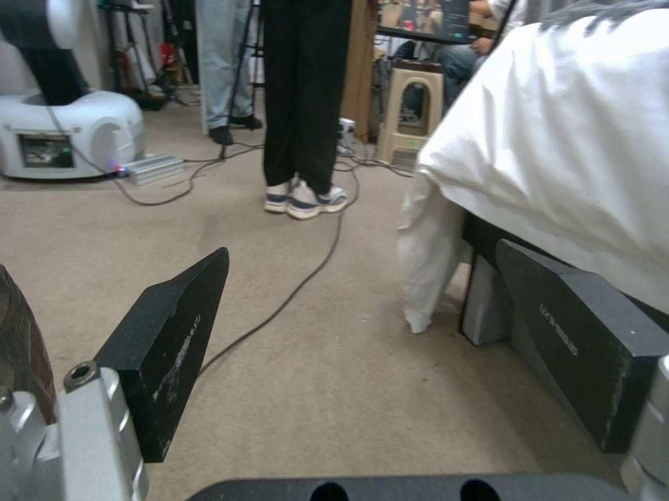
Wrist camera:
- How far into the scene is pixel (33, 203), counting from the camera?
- 1.16 meters
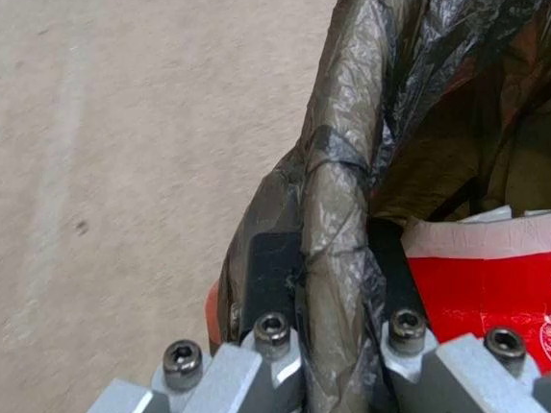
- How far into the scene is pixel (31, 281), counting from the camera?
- 0.60 meters
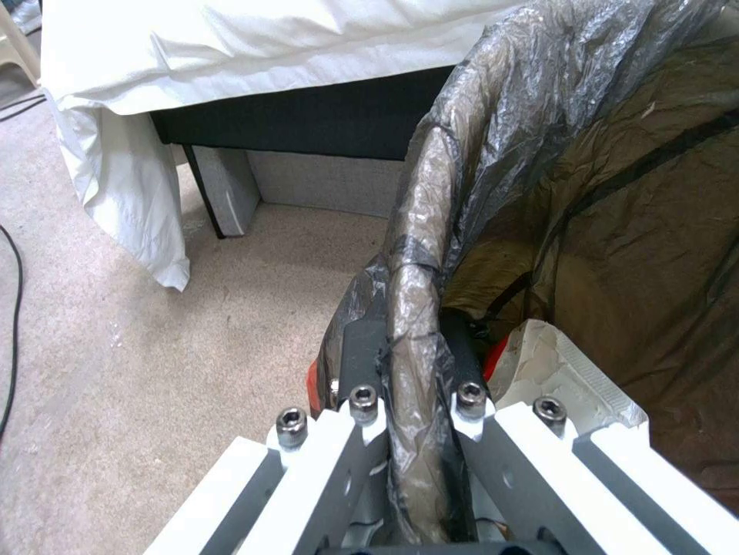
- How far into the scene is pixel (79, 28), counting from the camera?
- 0.43 meters
